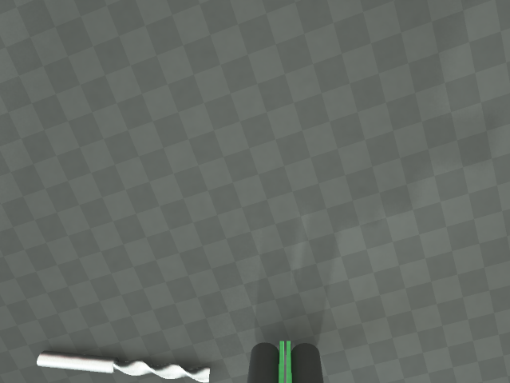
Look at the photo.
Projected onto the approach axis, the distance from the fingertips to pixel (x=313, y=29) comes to 0.4 inches.
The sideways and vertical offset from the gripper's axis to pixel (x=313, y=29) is 0.3 inches right and 4.5 inches up.
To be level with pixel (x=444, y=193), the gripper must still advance 0.4 inches.
